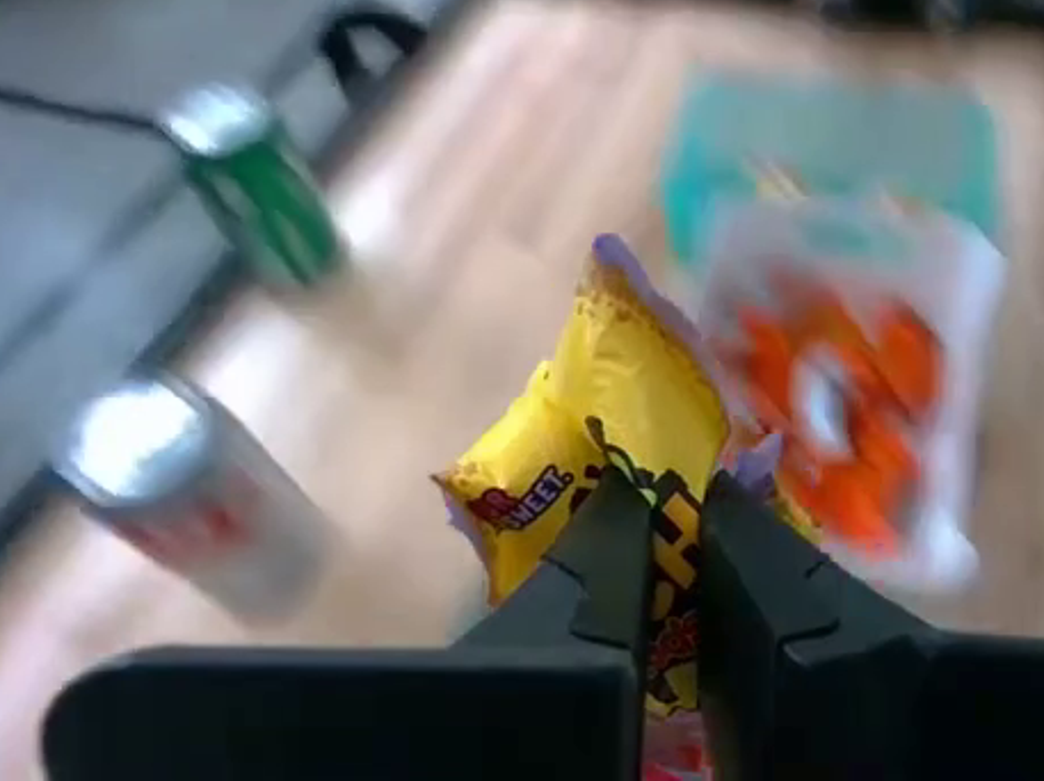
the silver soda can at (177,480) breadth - 6.1 cm
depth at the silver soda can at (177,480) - 28.1 cm
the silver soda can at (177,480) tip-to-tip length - 13.4 cm
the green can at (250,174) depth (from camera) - 41.2 cm
